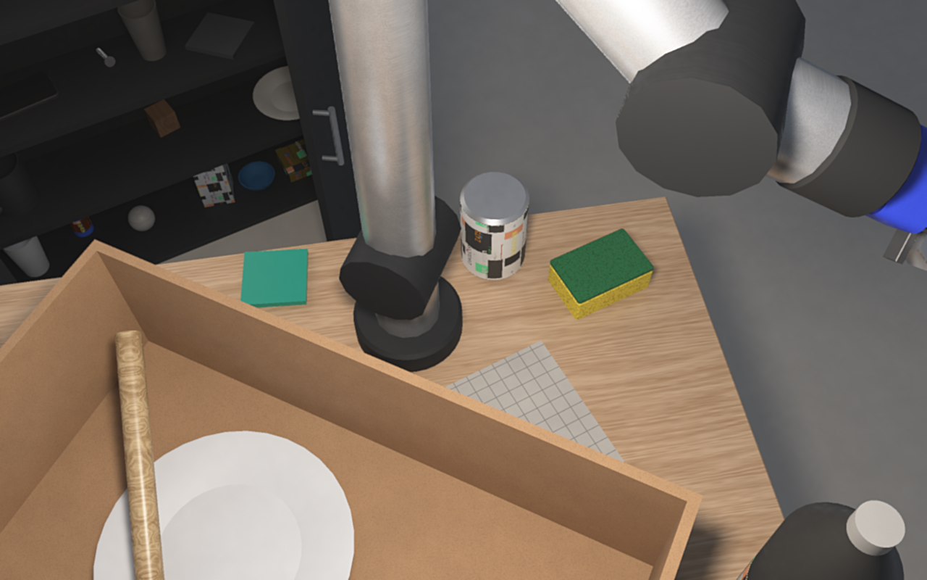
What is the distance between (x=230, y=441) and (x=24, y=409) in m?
0.191

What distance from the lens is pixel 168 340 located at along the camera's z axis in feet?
3.207

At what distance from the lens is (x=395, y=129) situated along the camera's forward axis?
2.331 feet

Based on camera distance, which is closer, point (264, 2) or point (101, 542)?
point (101, 542)

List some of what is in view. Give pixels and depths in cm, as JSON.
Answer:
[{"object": "tile", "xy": [275, 278], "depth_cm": 104.8}]

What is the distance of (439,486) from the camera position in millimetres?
912

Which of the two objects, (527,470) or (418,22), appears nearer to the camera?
(418,22)

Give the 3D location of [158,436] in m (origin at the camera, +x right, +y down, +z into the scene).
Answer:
(-0.314, 0.151, 0.944)

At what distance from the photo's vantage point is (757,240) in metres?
2.057

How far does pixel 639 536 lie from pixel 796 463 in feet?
3.471

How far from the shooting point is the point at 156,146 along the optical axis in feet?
6.291

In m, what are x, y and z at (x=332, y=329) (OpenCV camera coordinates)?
(-0.145, 0.044, 1.018)

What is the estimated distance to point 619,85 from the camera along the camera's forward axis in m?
2.332

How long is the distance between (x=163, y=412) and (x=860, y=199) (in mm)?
711

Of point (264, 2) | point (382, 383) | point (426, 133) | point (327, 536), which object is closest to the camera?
point (426, 133)

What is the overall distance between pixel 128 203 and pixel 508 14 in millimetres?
1109

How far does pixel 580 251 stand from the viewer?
1.025m

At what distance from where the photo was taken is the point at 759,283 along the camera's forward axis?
1.992m
